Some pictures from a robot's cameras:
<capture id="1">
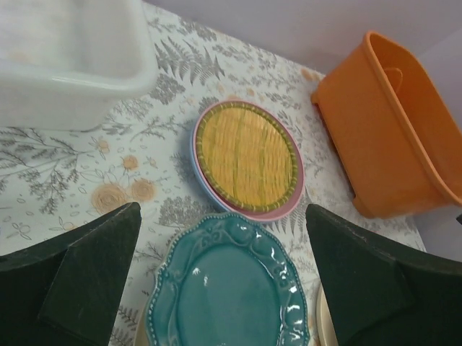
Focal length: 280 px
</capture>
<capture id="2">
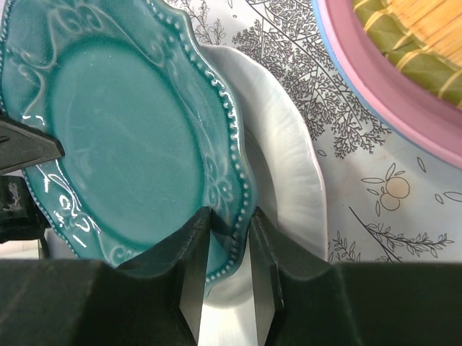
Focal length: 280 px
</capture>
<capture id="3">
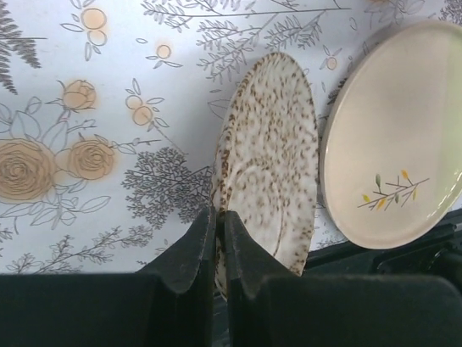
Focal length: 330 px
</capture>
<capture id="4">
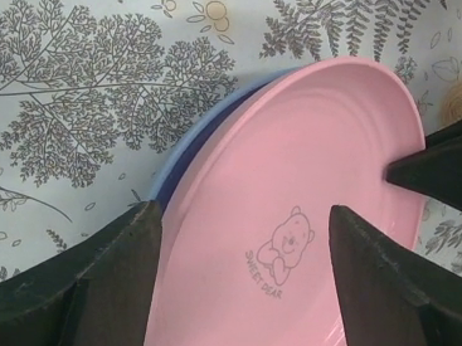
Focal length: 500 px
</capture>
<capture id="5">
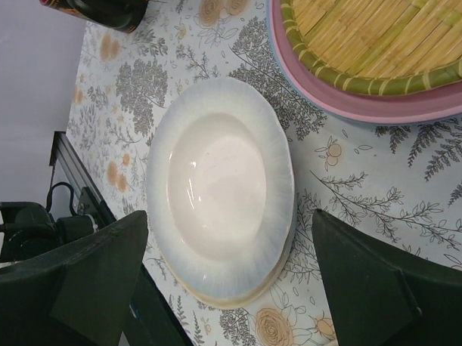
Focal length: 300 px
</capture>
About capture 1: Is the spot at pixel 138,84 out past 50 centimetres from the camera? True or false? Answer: false
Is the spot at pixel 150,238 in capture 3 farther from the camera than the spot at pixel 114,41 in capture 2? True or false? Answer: true
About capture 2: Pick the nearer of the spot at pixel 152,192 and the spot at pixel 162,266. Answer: the spot at pixel 162,266
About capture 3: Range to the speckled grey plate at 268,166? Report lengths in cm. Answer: 19.4 centimetres
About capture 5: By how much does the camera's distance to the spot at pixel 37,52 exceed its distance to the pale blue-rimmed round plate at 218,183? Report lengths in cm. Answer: 29.9 centimetres
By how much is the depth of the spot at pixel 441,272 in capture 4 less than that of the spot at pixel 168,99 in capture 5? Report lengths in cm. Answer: 28.1 centimetres
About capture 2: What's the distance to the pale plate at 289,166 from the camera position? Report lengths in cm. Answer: 11.7 centimetres
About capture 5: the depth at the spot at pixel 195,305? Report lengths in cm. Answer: 33.3 centimetres
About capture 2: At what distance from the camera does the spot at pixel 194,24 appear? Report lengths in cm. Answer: 22.1 centimetres
